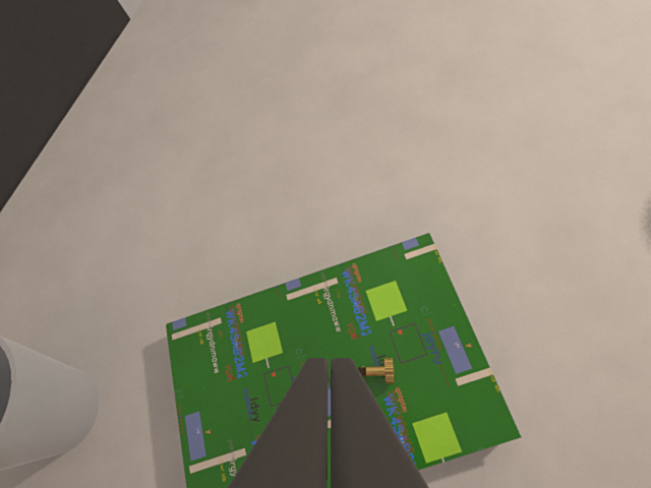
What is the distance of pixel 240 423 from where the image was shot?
0.838 ft

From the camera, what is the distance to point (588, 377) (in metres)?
0.249

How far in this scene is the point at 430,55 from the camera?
0.363m

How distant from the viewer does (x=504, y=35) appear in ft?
1.172

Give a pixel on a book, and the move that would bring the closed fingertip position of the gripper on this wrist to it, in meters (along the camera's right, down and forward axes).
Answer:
(331, 320), offset (0.002, 0.010, 0.140)

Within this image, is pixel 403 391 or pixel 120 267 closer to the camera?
pixel 403 391

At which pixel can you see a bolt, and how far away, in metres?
(380, 371), 0.243 metres

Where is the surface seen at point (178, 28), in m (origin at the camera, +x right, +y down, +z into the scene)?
(-0.148, -0.216, 0.437)

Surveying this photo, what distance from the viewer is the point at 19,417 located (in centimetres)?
22.5

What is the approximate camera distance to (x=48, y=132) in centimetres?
59.8

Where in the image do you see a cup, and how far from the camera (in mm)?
[41,406], 240 mm

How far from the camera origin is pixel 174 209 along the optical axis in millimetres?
350

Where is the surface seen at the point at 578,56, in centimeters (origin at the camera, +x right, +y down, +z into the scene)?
(19.5, -14.5, 33.6)

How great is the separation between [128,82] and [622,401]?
46.5 centimetres

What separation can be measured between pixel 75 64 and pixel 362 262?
56.4cm

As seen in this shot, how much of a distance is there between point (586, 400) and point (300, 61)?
0.335 meters

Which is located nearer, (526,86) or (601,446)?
(601,446)

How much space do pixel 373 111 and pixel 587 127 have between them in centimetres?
15.6

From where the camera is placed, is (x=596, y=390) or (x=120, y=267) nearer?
(x=596, y=390)

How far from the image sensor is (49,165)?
396 mm
